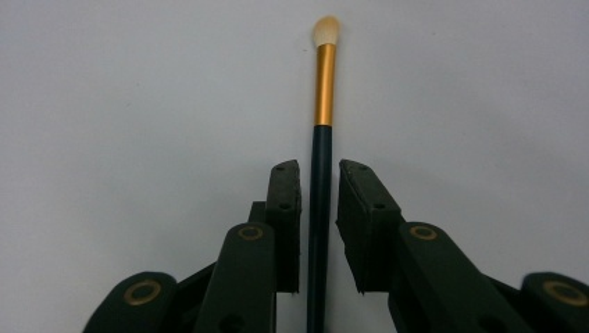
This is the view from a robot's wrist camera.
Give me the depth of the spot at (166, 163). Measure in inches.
around 4.9 in
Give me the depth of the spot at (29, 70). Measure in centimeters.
around 13.3 cm
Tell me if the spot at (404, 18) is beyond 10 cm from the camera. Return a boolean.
true
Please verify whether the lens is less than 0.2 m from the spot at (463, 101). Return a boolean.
true
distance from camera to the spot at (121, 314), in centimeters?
around 5.1 cm
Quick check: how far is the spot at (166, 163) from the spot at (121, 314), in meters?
around 0.080 m
